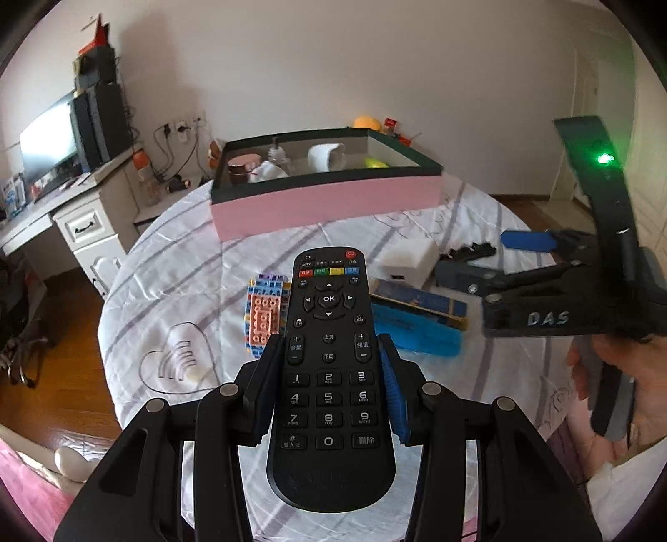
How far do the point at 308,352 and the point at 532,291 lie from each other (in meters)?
0.109

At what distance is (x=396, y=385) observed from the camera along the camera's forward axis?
79 mm

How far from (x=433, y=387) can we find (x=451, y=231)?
241mm

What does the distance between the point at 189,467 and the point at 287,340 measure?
105 millimetres

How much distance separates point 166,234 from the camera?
273 millimetres

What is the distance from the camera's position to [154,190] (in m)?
0.941

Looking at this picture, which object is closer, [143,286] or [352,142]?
[143,286]

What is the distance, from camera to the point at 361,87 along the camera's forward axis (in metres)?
1.124

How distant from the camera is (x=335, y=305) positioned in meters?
0.125

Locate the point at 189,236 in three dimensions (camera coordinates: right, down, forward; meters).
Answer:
(-0.162, -0.045, 0.269)

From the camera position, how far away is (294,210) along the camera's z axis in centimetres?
26.6

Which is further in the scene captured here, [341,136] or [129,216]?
[129,216]

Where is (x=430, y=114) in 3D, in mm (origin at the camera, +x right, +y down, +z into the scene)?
(655, -1017, 1311)

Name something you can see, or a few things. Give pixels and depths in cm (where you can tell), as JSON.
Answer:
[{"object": "blue block", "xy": [417, 334], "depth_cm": 16.0}, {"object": "blue-and-gold box", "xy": [421, 302], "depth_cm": 18.1}, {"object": "coloured brick model", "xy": [264, 317], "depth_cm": 15.2}, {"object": "black remote control", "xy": [329, 375], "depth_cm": 9.5}, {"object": "white adapter block", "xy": [409, 259], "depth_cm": 19.1}, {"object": "monitor", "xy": [49, 146]}]

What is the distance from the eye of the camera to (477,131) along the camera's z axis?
1.455m

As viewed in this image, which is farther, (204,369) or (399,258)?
(399,258)

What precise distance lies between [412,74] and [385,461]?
1.693 meters

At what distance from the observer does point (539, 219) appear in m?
1.791
